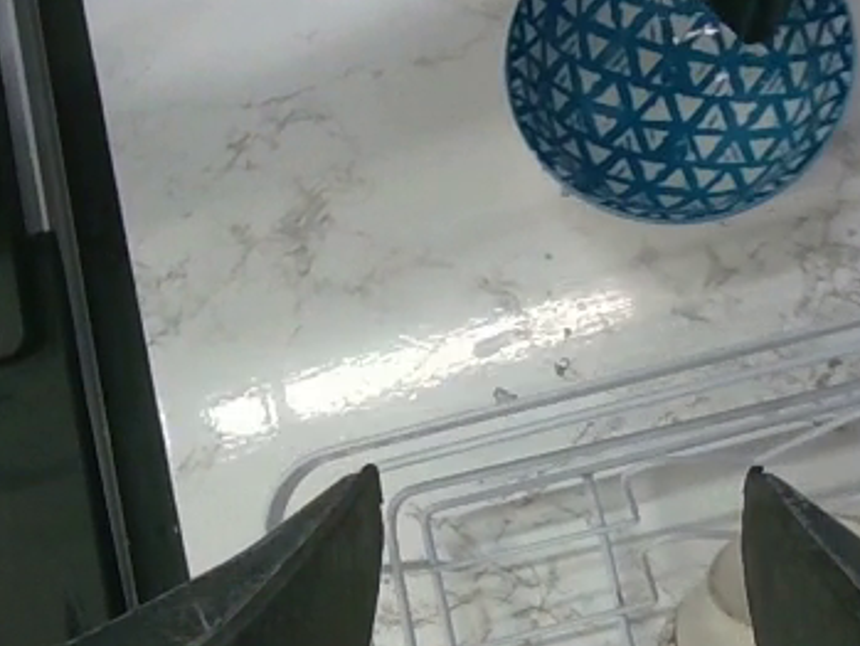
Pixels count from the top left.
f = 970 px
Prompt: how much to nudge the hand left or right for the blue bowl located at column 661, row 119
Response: Close to 3.8 cm right.

